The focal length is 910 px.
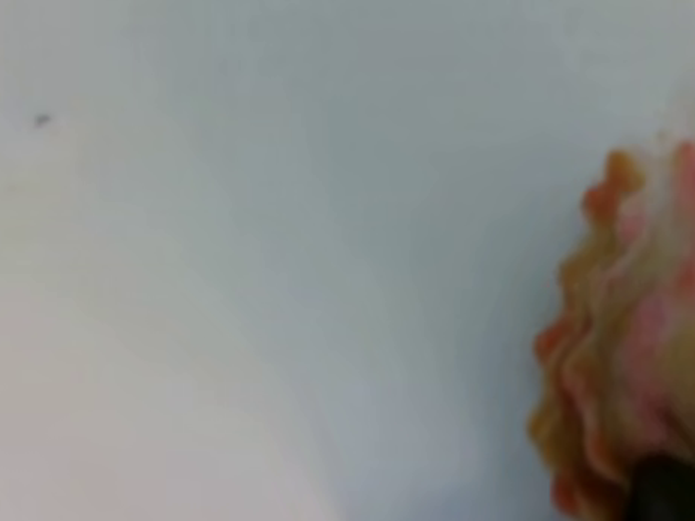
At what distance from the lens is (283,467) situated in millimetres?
134

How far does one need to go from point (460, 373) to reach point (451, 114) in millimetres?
40

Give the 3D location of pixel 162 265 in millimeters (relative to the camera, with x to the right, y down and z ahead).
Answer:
(-27, 1, 135)

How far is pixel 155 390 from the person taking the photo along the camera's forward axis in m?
0.133

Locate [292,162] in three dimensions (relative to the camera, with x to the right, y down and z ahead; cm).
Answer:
(-0.8, -1.5, 13.8)

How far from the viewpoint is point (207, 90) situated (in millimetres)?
138

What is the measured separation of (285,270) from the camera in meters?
0.136

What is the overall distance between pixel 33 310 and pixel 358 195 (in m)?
0.051

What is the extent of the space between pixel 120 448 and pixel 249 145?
0.049 metres

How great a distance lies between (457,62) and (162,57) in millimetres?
45

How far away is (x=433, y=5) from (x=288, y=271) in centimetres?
4.7

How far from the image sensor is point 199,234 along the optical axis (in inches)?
5.35

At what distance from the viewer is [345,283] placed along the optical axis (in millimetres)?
137

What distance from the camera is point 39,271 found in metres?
0.133

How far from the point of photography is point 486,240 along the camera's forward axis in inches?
5.48

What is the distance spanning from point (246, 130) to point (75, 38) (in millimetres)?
28

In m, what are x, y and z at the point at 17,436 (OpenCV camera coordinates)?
(-0.048, 0.025, 0.131)

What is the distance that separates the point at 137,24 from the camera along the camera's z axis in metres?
0.138
